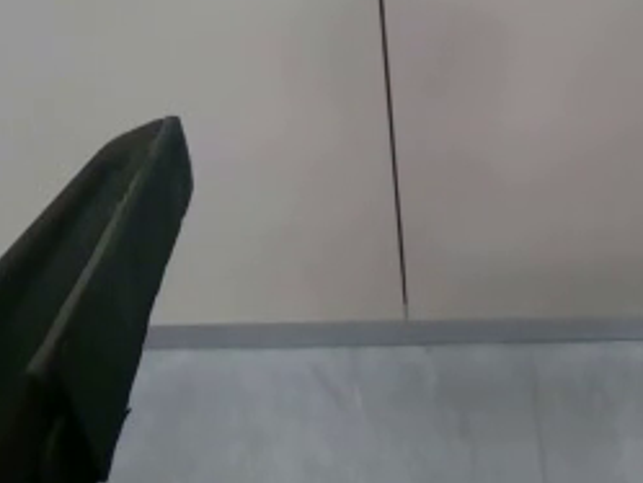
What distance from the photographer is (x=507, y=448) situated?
777mm

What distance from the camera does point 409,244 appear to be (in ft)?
2.268

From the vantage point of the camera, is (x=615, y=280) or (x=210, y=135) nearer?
(x=210, y=135)

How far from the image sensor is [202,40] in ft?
1.827

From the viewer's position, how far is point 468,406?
81.0cm

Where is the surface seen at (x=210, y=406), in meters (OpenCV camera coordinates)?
(-0.102, 0.156, 0.842)

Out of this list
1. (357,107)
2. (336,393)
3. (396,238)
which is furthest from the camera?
(336,393)

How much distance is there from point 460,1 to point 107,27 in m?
0.225

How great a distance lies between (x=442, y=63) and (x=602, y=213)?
0.195m

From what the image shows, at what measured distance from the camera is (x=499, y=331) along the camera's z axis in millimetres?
843

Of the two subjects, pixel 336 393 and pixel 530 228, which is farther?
pixel 336 393

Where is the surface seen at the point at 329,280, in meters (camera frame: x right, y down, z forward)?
(0.008, 0.032, 0.730)

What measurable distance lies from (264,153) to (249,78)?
0.068 m

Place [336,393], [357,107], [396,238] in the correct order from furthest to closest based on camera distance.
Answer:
[336,393], [396,238], [357,107]

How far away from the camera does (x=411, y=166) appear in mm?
627

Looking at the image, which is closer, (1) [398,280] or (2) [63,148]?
(2) [63,148]

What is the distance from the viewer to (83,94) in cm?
59.8

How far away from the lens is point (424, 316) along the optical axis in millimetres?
759

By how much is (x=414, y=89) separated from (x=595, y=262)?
0.240 m

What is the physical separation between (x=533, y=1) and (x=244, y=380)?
0.490 meters

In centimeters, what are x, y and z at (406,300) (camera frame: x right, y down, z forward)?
(7.6, 5.1, 74.7)

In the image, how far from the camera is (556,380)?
0.815 meters

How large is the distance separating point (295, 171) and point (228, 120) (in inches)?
2.60
